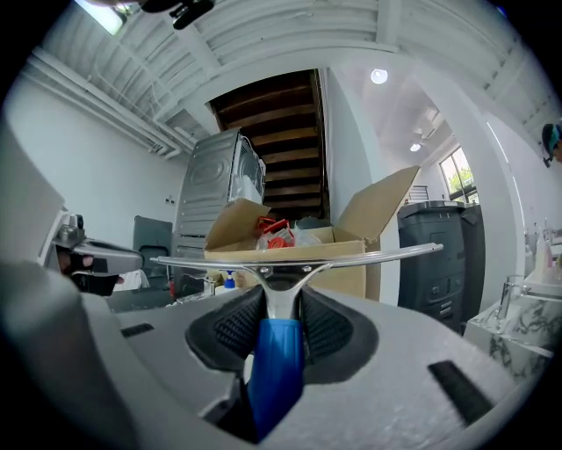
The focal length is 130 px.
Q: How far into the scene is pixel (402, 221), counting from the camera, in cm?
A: It's about 60.3cm away.
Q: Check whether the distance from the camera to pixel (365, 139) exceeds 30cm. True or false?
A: True
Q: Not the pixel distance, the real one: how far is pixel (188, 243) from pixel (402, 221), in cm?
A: They're about 135.5cm apart.
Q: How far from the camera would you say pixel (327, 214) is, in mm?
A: Estimated at 2214mm.
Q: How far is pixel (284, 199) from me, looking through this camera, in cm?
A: Its depth is about 229.4cm.
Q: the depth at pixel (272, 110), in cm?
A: About 133.6cm.
